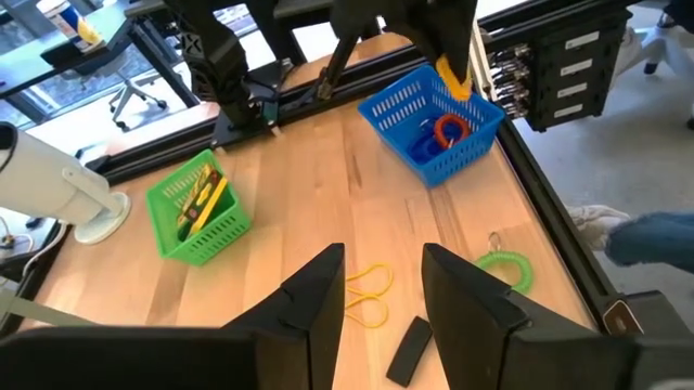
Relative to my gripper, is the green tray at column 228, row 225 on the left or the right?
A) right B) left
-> B) left
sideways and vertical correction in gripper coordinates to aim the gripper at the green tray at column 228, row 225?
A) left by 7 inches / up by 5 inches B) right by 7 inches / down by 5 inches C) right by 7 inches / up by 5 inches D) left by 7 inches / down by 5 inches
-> D) left by 7 inches / down by 5 inches
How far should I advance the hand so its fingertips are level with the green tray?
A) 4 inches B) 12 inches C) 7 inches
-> B) 12 inches
